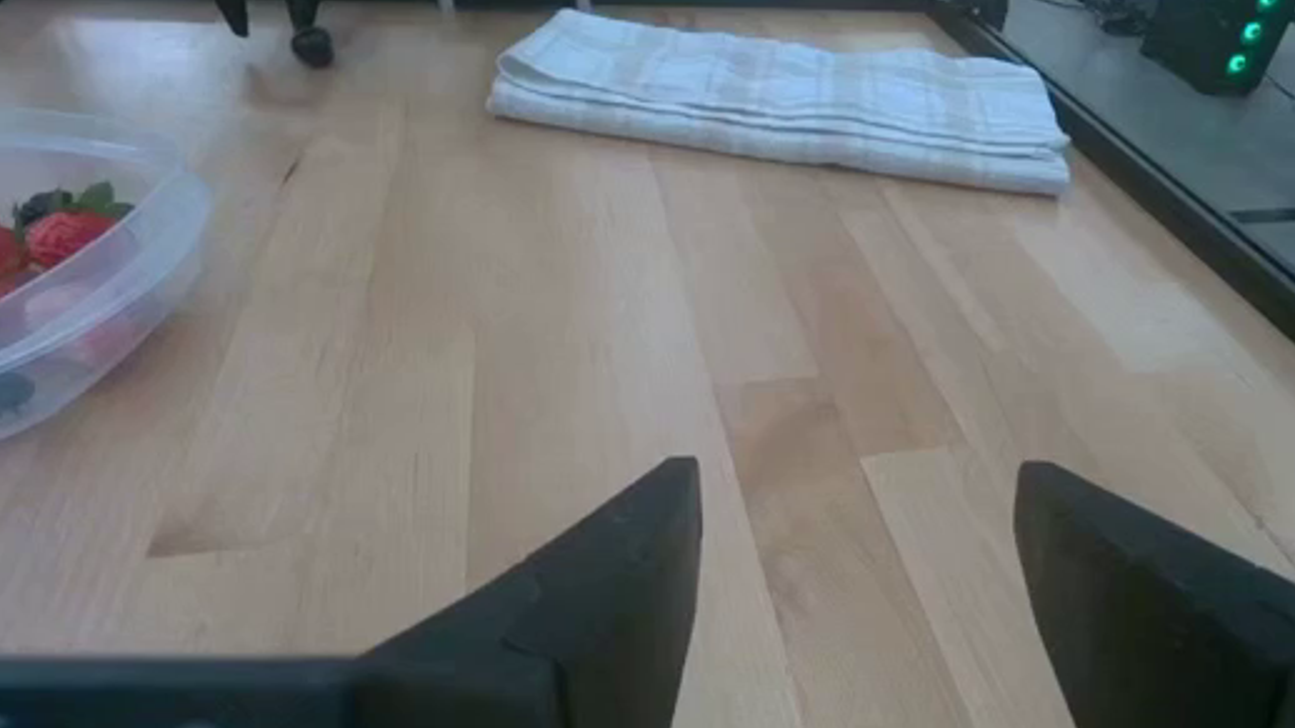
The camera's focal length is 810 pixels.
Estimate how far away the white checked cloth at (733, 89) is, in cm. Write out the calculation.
Physical size ≈ 35.2 cm
Opposite edges: (499, 59), (1061, 133)
Size in pixels = √((1061 - 499)² + (133 - 59)²) = 567 px
Distance = focal length · physical size / size in pixels = 810 · 35.2 / 567 = 50.3 cm
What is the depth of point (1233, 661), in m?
0.062
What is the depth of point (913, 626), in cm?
25.3
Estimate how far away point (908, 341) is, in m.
0.363
